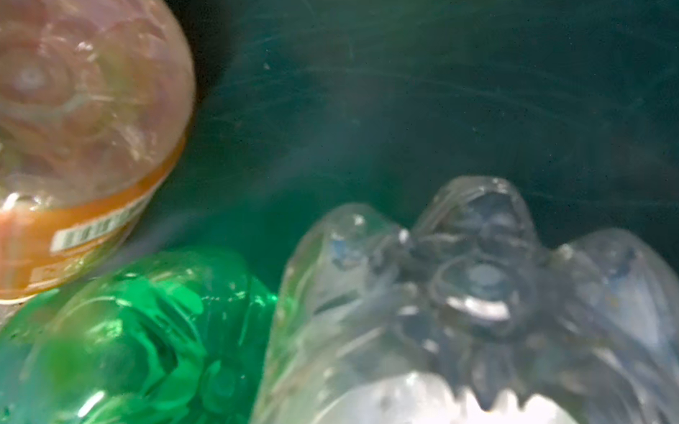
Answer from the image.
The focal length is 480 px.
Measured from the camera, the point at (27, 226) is 10 centimeters away.
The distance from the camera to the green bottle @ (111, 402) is 11 centimeters.
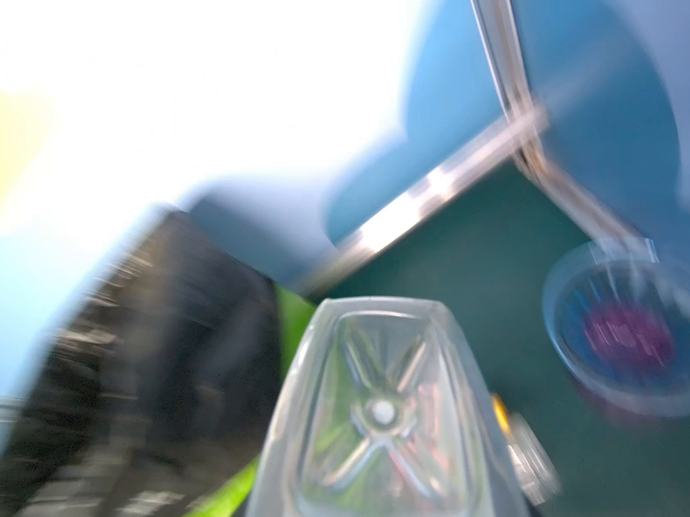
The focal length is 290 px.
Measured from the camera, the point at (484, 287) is 46 centimeters away.
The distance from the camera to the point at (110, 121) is 38 centimeters.
